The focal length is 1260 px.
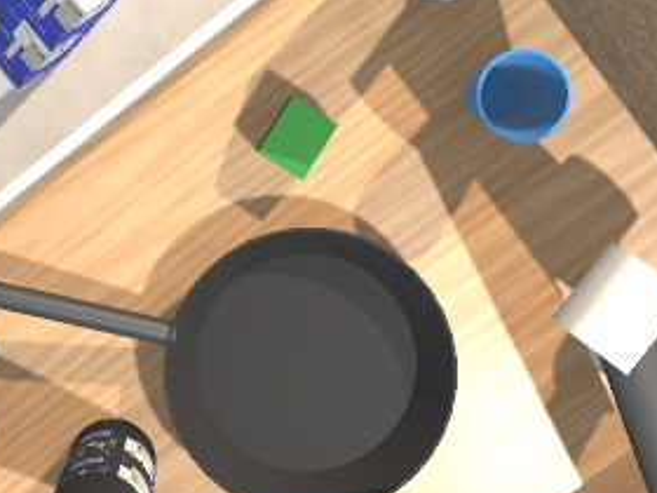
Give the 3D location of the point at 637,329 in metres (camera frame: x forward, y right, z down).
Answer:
(0.828, 0.190, 0.051)

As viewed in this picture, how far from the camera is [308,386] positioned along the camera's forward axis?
3.586ft

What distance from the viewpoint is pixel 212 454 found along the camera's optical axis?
106.7 cm

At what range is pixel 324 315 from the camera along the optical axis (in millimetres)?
1087

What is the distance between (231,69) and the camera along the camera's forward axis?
105.8 centimetres

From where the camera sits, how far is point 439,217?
109.0cm

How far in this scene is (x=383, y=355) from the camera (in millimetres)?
1096

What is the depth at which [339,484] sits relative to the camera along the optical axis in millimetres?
1088

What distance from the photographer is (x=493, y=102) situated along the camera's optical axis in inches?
42.44

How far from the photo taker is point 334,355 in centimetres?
109.2
